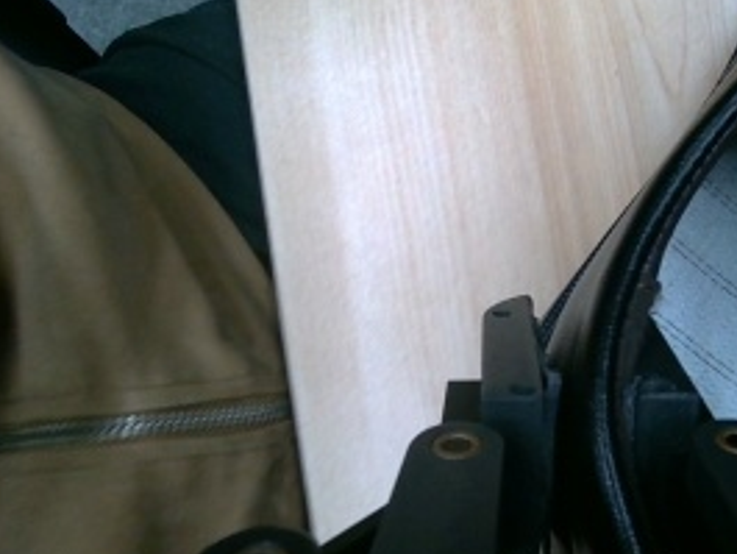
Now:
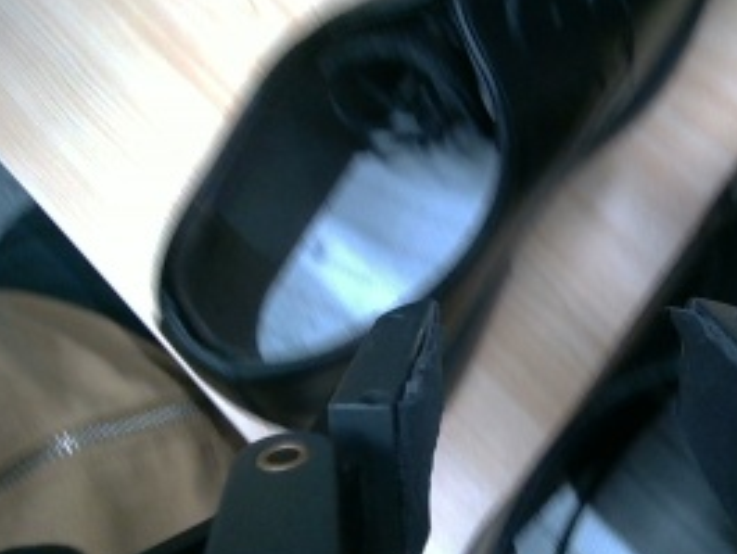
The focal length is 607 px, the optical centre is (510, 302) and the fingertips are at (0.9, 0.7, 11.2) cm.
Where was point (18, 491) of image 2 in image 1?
[51, 462]
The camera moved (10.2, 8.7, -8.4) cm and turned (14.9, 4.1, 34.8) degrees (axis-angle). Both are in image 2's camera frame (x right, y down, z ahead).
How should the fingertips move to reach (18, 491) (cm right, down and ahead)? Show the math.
Match in image 1: (51, 462)
Lens distortion: small
Corrected for the turn = (51, 462) rotated by (-14.9, -4.1, -34.8) degrees = (161, 978)
Parallax in y = 978 - 491 = 487 px
Pixels from centre = 978 - 302 = 676 px
Depth = (focal length * move down - pixels from centre * move ahead) / parallax = (607 * 8.7 - 676 * (-8.4)) / 487 = (5280.9 - (-5678.4)) / 487 = 10959.3 / 487 = 22.5 cm
Right of the camera ~ -18.5 cm
Down from the camera ~ 7.1 cm
Offset = (right, down, depth) - fingertips = (-18.5, 7.1, 22.5) - (0.9, 0.7, 11.2) = (-19.4, 6.4, 11.3) cm
Would the fingertips close on that exact spot? no
